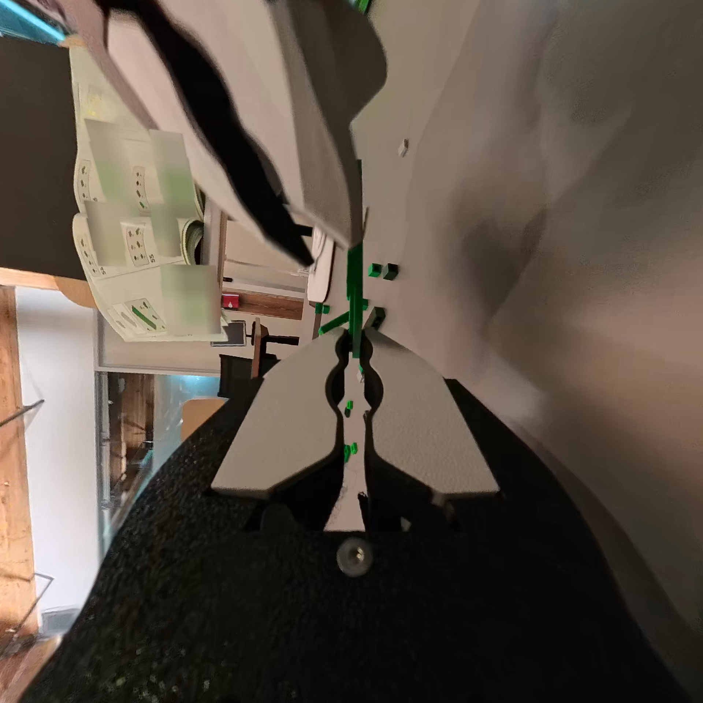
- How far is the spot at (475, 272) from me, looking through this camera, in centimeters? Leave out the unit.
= 14.2
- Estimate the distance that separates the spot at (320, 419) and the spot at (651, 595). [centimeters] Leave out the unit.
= 9.2
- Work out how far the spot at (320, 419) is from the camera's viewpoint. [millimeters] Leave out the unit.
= 81
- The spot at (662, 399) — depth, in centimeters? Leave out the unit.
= 7.4
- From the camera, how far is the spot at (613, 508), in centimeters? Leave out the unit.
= 8.2
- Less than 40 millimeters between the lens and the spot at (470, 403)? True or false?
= False
